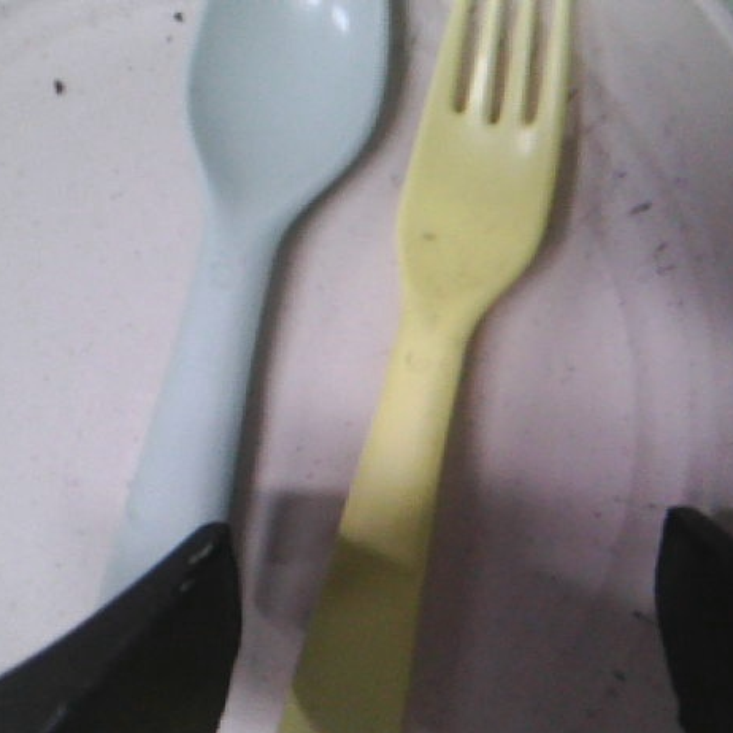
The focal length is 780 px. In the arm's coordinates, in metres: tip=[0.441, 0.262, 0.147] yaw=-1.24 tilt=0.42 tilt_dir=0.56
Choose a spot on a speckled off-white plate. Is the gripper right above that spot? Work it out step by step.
Speckled off-white plate: at (673, 357)
Spot straight below the gripper: (473, 555)
Gap right in the picture: about 0.034 m
Gap up in the picture: about 0.033 m
Picture right, in the arm's axes = (cos(yaw), sin(yaw)) = (cos(-1.24), sin(-1.24)) = (0.325, -0.946)
Picture up, in the arm's axes = (-sin(yaw), cos(yaw)) = (0.946, 0.325)
Move = gap right * picture right + gap up * picture up = 0.034 * (0.325, -0.946) + 0.033 * (0.946, 0.325) = (0.042, -0.021) m
New position = tip + move = (0.441, 0.262) + (0.042, -0.021) = (0.483, 0.241) m
Distance to move = sqrt(0.042^2 + (-0.021)^2) = 0.047 m
Lined up (within 0.02 m)? 0.047 >= 0.02, so no
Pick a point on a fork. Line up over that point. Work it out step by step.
Fork: at (478, 189)
Spot straight below the gripper: (473, 555)
Gap right in the picture: about 0.003 m
Gap up in the picture: about 0.060 m
Picture right, in the arm's axes = (cos(yaw), sin(yaw)) = (cos(-1.24), sin(-1.24)) = (0.325, -0.946)
Picture up, in the arm's axes = (-sin(yaw), cos(yaw)) = (0.946, 0.325)
Move = gap right * picture right + gap up * picture up = 0.003 * (0.325, -0.946) + 0.060 * (0.946, 0.325) = (0.058, 0.017) m
New position = tip + move = (0.441, 0.262) + (0.058, 0.017) = (0.499, 0.279) m
Distance to move = sqrt(0.058^2 + 0.017^2) = 0.060 m
Lined up to begin with (within 0.02 m)? 0.060 >= 0.02, so no
